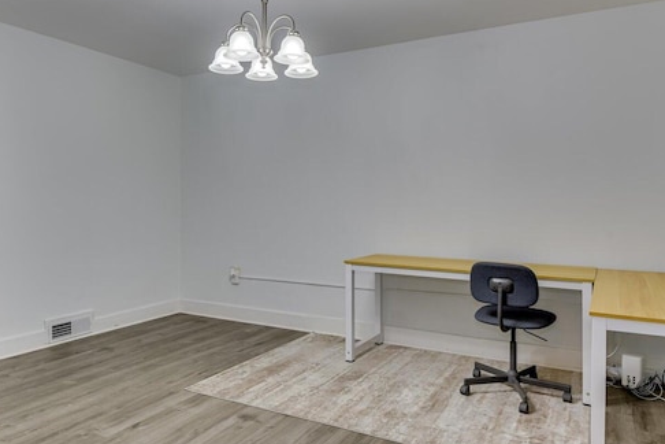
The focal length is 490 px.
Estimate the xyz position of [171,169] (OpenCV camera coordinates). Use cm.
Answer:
(-176, -58, 536)

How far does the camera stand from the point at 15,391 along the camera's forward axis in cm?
321

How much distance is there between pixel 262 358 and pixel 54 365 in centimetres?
155

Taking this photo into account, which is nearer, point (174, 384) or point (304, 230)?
point (174, 384)

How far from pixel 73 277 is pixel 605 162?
175 inches

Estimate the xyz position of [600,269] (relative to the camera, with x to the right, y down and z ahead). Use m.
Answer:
(1.89, 0.33, 3.56)

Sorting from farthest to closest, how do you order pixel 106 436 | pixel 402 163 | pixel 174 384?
pixel 402 163 → pixel 174 384 → pixel 106 436

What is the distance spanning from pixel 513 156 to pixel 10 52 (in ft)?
13.4

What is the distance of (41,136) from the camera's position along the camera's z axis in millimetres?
4085

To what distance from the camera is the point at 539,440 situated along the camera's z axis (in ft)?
8.64

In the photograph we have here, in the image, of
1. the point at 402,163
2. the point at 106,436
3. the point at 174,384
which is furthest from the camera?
the point at 402,163

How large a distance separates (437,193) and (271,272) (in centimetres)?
182

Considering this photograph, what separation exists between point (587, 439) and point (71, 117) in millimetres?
4501

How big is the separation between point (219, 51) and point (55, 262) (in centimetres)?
281

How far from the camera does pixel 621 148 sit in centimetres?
352

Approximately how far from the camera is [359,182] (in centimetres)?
446

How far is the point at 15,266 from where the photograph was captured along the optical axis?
13.0 feet

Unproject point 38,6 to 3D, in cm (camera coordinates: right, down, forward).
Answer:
(-208, -153, 338)

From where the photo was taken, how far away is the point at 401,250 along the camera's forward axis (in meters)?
4.29

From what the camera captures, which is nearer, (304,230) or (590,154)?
(590,154)

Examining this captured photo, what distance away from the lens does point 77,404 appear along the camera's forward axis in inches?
119

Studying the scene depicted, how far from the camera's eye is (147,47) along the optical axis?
4.32 metres

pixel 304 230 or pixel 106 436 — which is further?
pixel 304 230
